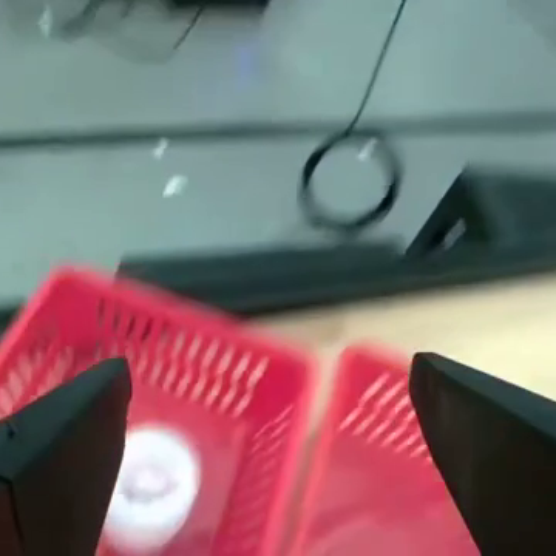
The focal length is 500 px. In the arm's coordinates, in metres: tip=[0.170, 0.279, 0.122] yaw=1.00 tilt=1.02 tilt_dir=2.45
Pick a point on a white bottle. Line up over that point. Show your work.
White bottle: at (155, 493)
Going straight down, the gripper lands at: (196, 511)
Offset right in the image: about -0.020 m
Offset up in the image: about -0.008 m, ignoring height (the point only appears above the landing spot because of the viewpoint)
Image right, in the arm's axes = (cos(yaw), sin(yaw)) = (cos(1.00), sin(1.00)) = (0.540, 0.841)
Image up, in the arm's axes = (-sin(yaw), cos(yaw)) = (-0.841, 0.540)
Move = offset right * image right + offset up * image up = -0.020 * (0.540, 0.841) + (-0.008) * (-0.841, 0.540) = (-0.004, -0.021) m
Goal = tip + move = (0.170, 0.279) + (-0.004, -0.021) = (0.166, 0.258) m
Distance to move = sqrt((-0.004)^2 + (-0.021)^2) = 0.021 m
Lined up to begin with (within 0.02 m)? 0.021 >= 0.02, so no
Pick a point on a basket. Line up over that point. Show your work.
Basket: at (224, 383)
Going straight down, the gripper lands at: (196, 511)
Offset right in the image: about 0.008 m
Offset up in the image: about 0.047 m
Image right, in the arm's axes = (cos(yaw), sin(yaw)) = (cos(1.00), sin(1.00)) = (0.540, 0.841)
Image up, in the arm's axes = (-sin(yaw), cos(yaw)) = (-0.841, 0.540)
Move = offset right * image right + offset up * image up = 0.008 * (0.540, 0.841) + 0.047 * (-0.841, 0.540) = (-0.035, 0.032) m
Goal = tip + move = (0.170, 0.279) + (-0.035, 0.032) = (0.135, 0.311) m
Distance to move = sqrt((-0.035)^2 + 0.032^2) = 0.047 m
Lined up to begin with (within 0.02 m)? 0.047 >= 0.02, so no
